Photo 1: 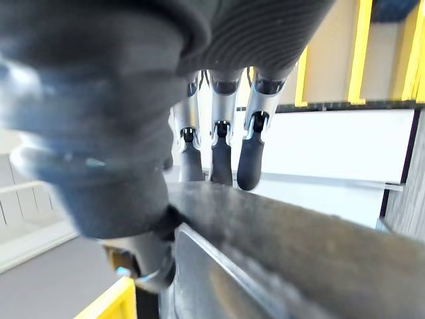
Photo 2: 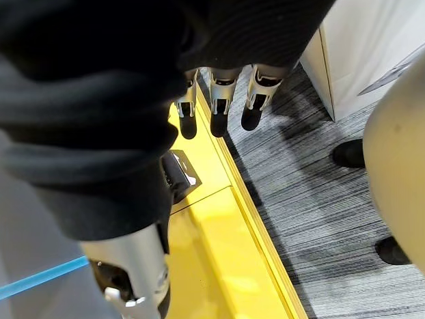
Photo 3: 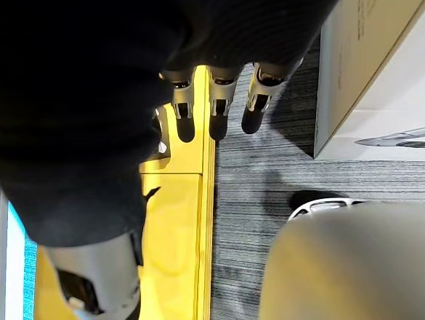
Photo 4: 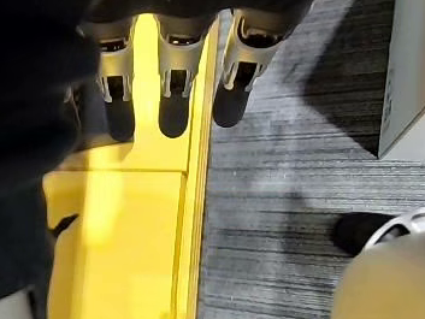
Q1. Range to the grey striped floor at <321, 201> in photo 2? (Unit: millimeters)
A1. Its depth is about 575 millimeters.

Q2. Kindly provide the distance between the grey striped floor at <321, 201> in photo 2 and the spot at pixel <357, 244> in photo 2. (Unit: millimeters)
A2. ~134 millimeters

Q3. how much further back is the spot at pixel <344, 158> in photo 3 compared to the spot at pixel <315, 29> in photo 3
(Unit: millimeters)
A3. About 447 millimeters further away.

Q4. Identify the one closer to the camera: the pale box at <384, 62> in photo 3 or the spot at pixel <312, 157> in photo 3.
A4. The pale box at <384, 62> in photo 3 is closest.

